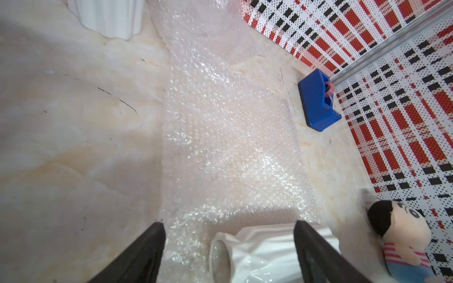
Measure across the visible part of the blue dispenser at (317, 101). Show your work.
True size ≈ 15.6 cm
Edges: (309, 74), (326, 127)
Apparent size = sqrt((326 - 309)^2 + (127 - 74)^2) = 56 px
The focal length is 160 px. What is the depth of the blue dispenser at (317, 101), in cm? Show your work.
Distance = focal length * true size / apparent size = 160 * 15.6 / 56 = 44.6 cm
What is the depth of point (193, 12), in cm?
30.7
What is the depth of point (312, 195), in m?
0.33
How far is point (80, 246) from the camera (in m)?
0.13
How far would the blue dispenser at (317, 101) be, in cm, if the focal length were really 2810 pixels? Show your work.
Distance = focal length * true size / apparent size = 2810 * 15.6 / 56 = 782.8 cm
